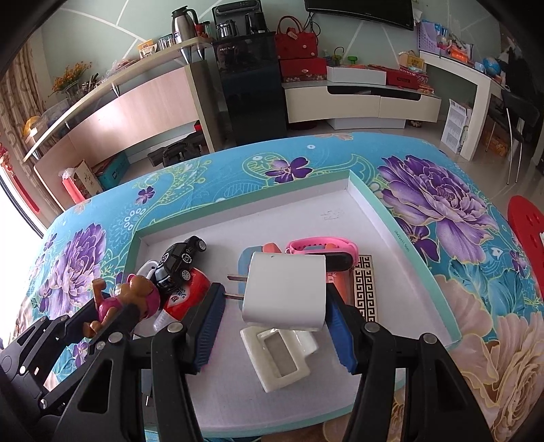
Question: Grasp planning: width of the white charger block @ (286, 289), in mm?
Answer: 41

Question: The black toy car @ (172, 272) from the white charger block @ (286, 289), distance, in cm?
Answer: 12

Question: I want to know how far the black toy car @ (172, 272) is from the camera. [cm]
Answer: 17

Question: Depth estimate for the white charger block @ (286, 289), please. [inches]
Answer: 4

